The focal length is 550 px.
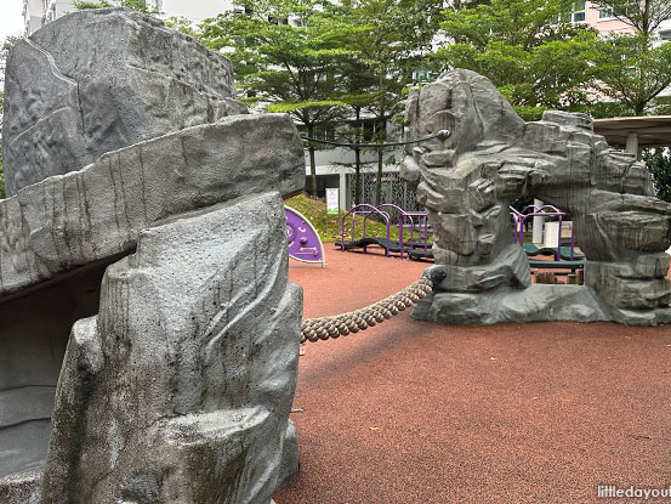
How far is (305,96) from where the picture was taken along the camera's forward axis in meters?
17.9

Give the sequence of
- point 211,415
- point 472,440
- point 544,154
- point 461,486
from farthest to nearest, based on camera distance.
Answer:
point 544,154, point 472,440, point 461,486, point 211,415

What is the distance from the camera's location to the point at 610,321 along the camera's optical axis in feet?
16.2

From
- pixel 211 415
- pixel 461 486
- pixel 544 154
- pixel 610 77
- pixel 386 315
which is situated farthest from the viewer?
pixel 610 77

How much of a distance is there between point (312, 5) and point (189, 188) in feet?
59.1

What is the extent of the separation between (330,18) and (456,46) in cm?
580

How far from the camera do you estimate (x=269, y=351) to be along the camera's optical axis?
132 centimetres

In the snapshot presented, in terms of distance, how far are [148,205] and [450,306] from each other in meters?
3.91

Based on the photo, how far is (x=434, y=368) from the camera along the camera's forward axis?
3722mm

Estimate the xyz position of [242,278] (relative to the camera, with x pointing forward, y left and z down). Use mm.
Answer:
(1272, 220, 63)

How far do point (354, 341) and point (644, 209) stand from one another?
2.66 meters

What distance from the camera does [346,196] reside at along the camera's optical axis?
72.5ft

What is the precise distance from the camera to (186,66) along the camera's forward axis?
1815 mm

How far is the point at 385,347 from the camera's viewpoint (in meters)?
4.27

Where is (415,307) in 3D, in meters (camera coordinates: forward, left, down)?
(5.20, -0.75, 0.53)

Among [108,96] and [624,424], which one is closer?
[108,96]

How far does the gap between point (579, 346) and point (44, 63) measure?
3.99 meters

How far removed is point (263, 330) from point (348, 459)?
127cm

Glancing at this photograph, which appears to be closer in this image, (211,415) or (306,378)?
(211,415)

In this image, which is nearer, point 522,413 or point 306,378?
point 522,413

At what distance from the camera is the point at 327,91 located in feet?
59.1

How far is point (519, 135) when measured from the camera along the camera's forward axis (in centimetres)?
498

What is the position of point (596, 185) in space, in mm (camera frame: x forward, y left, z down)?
(4805, -2239, -574)
